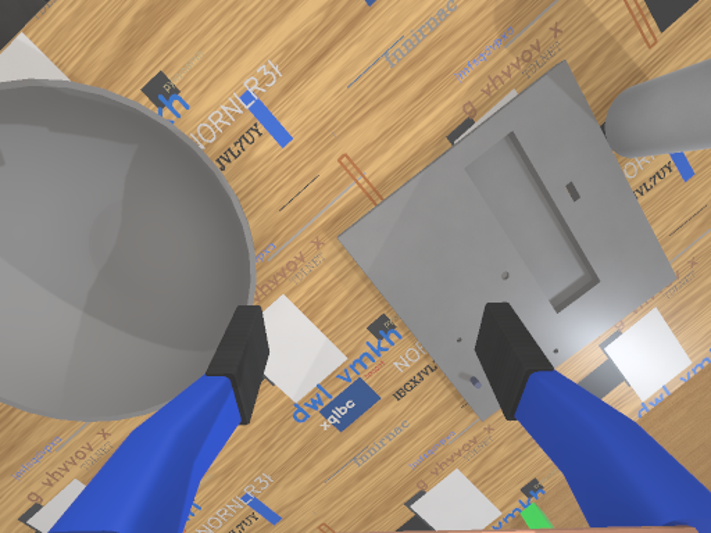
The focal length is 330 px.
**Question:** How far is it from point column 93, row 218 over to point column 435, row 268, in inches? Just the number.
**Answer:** 9

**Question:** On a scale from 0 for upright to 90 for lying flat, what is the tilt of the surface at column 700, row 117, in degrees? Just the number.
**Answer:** 0

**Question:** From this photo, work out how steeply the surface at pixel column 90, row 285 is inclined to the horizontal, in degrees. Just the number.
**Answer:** 16

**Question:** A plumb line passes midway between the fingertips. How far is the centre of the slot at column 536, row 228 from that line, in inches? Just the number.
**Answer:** 6

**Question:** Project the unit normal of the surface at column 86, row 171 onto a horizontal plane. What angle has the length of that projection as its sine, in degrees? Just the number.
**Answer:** 40

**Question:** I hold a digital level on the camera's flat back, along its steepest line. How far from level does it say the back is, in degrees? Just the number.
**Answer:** 13

